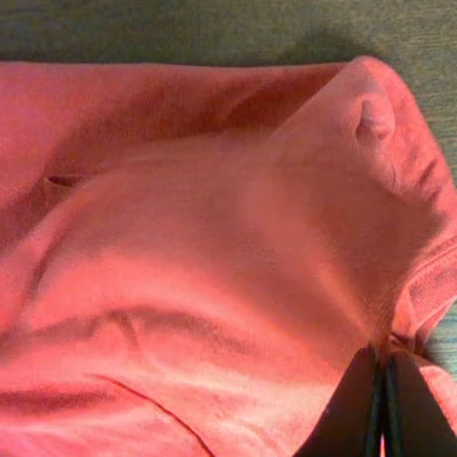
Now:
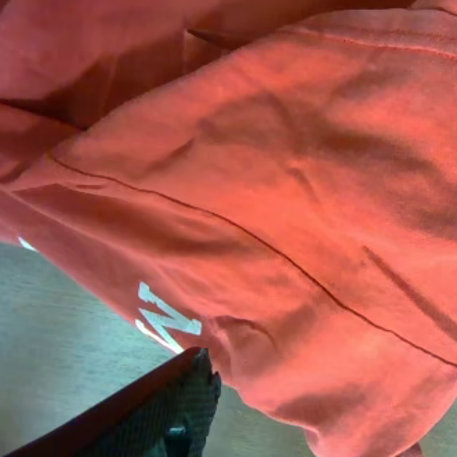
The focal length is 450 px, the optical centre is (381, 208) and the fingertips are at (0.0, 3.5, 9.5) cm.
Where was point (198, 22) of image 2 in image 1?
[59, 170]
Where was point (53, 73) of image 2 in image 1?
out of view
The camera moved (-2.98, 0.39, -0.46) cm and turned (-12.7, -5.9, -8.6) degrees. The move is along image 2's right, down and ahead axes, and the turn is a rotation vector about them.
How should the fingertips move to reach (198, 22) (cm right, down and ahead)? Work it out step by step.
Same point in image 1: (59, 170)
Lens distortion: small
With the camera's turn undone = (59, 170) rotated by (12.7, 5.9, 8.6) degrees = (126, 27)
Disparity in x = 126 - 198 = -72 px
Pixels from centre = 126 - 381 = -255 px
Depth = (focal length * move right - pixels from centre * move ahead) / disparity = (450 * (-2.98) - (-255) * (-0.46)) / (-72) = (-1341 - 117.3) / (-72) = -1458.3 / (-72) = 20.3 cm
Right of the camera ≈ -8.4 cm
Down from the camera ≈ -8.5 cm
Offset = (right, down, depth) - fingertips = (-8.4, -8.5, 20.3) - (0.0, 3.5, 9.5) = (-8.4, -12.0, 10.8) cm
Between the fingers? no
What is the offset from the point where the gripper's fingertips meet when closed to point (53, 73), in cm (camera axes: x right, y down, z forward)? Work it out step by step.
Same point in image 1: out of view, so can't triangulate
Estimated depth ≈ 22.7 cm
Right of the camera ≈ -16.8 cm
Down from the camera ≈ -6.9 cm
Offset = (right, down, depth) - fingertips = (-16.8, -6.9, 22.7) - (0.0, 3.5, 9.5) = (-16.8, -10.4, 13.2) cm
Between the fingers? no
